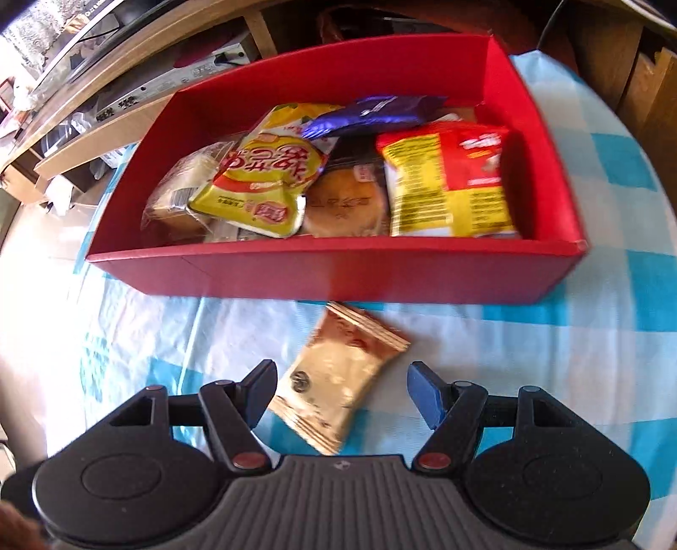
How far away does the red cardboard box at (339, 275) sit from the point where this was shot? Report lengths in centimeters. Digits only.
14.4
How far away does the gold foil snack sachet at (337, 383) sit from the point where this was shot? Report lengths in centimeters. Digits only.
16.0
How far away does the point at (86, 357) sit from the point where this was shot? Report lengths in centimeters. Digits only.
22.2
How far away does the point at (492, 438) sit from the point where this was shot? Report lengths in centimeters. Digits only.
12.8
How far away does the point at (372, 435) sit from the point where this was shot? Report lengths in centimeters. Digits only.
15.6
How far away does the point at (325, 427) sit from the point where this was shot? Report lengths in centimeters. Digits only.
15.5
